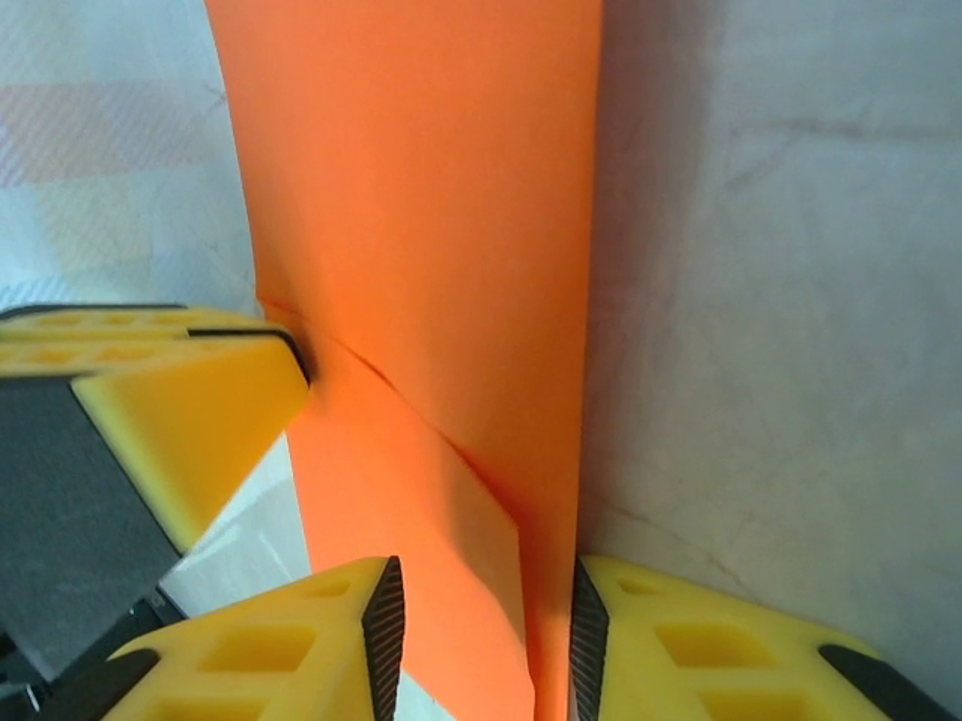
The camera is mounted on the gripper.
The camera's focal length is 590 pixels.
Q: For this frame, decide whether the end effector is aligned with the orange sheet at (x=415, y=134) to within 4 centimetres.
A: no
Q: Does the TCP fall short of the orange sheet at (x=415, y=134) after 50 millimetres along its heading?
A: no
